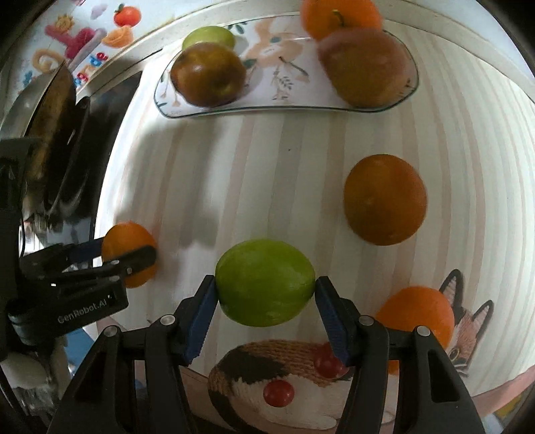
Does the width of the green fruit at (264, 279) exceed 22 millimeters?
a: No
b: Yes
b
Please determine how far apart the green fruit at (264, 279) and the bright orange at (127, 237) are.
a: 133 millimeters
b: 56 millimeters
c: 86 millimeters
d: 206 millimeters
a
